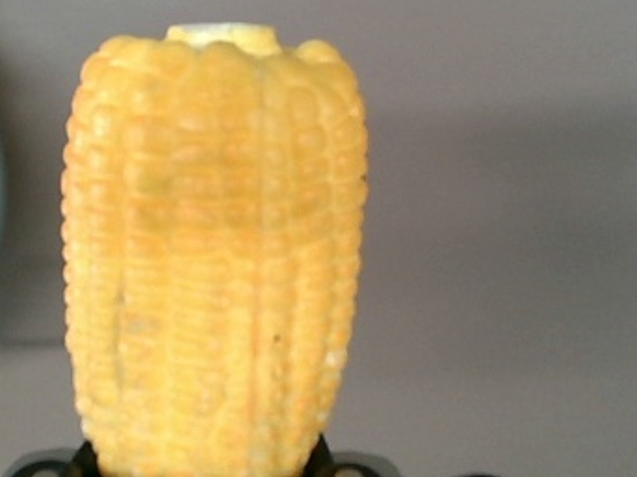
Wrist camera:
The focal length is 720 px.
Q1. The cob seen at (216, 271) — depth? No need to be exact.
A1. 11 centimetres

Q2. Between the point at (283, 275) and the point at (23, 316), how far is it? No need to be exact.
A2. 43 centimetres

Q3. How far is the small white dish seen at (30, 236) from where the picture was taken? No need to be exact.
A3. The camera can't see the small white dish from here.

